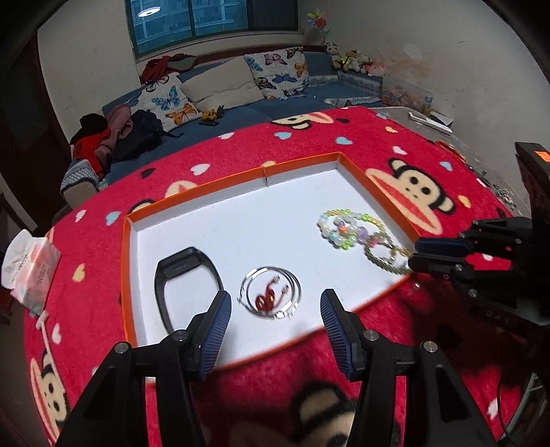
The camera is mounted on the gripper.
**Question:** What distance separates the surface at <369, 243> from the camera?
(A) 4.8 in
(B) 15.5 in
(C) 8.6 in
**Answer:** C

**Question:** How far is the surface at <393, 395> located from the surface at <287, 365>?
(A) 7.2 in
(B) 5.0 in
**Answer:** B

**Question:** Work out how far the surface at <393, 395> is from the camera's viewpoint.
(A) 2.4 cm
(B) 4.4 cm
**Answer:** B

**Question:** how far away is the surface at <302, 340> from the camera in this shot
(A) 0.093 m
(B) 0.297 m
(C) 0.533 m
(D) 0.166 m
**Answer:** D

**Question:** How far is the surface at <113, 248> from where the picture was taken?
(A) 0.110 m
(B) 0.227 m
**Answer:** B

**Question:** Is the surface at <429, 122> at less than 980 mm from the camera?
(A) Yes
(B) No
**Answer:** A

